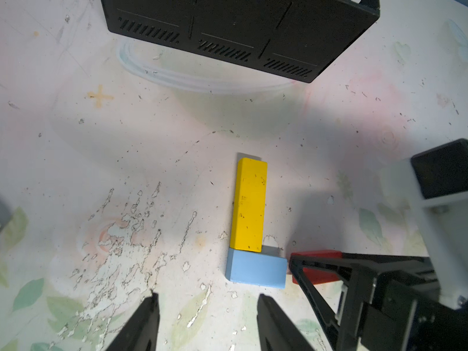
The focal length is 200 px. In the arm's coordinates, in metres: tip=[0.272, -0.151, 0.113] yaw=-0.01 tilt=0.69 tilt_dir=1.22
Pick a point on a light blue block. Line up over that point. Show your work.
Light blue block: pixel (255, 268)
Spot straight below the gripper: (181, 257)
Gap right in the image ≈ 0.070 m
Gap up in the image ≈ -0.011 m
Image right, in the arm's axes = (cos(yaw), sin(yaw)) = (cos(-0.01), sin(-0.01)) = (1.000, -0.010)
Image up, in the arm's axes = (-sin(yaw), cos(yaw)) = (0.010, 1.000)
Move = gap right * image right + gap up * image up = 0.070 * (1.000, -0.010) + (-0.011) * (0.010, 1.000) = (0.070, -0.012) m
Goal = tip + move = (0.272, -0.151) + (0.070, -0.012) = (0.342, -0.163) m
Length of the move = sqrt(0.070^2 + (-0.012)^2) = 0.071 m
Lined up before moving (within 0.02 m)? 0.071 >= 0.02, so no
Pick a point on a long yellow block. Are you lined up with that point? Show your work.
Long yellow block: pixel (247, 206)
Spot straight below the gripper: (181, 257)
Gap right in the image ≈ 0.065 m
Gap up in the image ≈ 0.046 m
Image right, in the arm's axes = (cos(yaw), sin(yaw)) = (cos(-0.01), sin(-0.01)) = (1.000, -0.010)
Image up, in the arm's axes = (-sin(yaw), cos(yaw)) = (0.010, 1.000)
Move = gap right * image right + gap up * image up = 0.065 * (1.000, -0.010) + 0.046 * (0.010, 1.000) = (0.065, 0.045) m
Goal = tip + move = (0.272, -0.151) + (0.065, 0.045) = (0.337, -0.106) m
Length of the move = sqrt(0.065^2 + 0.045^2) = 0.079 m
Lined up (within 0.02 m)? 0.079 >= 0.02, so no
